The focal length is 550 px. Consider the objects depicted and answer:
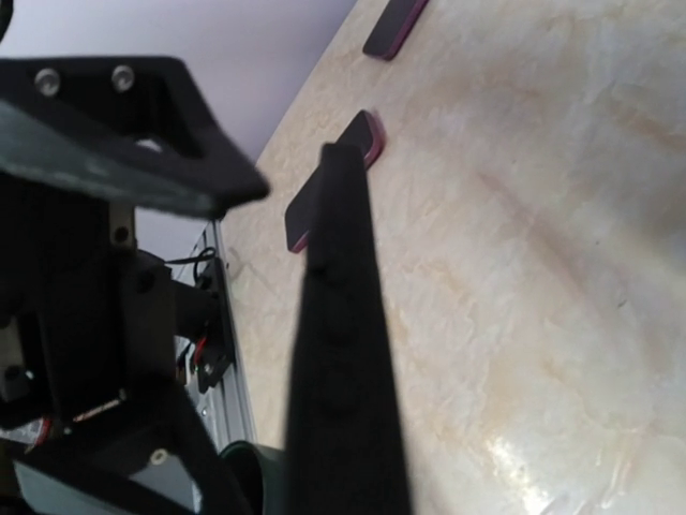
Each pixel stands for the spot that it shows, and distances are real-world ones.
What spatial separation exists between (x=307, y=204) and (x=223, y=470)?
40.0 cm

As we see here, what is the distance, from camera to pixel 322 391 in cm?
5.4

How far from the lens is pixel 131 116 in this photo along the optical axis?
134mm

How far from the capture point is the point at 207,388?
591 mm

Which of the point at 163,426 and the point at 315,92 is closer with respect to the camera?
the point at 163,426

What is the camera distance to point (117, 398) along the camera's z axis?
0.183 metres

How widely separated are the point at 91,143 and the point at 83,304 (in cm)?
7.9

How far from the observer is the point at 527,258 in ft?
0.967

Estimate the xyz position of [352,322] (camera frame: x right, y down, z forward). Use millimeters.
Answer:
(2, 8, 66)

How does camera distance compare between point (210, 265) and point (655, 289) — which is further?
point (210, 265)

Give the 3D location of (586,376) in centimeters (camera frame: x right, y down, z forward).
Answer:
(11.6, 5.5, 23.8)

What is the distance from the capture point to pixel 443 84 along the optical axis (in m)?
0.429

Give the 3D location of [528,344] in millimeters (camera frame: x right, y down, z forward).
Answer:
(99, 45, 273)

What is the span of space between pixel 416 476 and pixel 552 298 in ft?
0.423

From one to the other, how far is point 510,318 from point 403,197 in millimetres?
157

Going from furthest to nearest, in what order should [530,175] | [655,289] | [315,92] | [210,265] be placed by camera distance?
[210,265] → [315,92] → [530,175] → [655,289]

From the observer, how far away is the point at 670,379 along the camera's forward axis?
204mm

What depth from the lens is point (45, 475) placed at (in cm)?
14.4

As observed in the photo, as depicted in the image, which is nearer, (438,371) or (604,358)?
(604,358)

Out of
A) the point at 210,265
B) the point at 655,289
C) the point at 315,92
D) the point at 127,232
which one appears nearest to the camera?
the point at 127,232

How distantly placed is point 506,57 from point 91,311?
0.330m

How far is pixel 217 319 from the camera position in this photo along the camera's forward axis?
627 mm
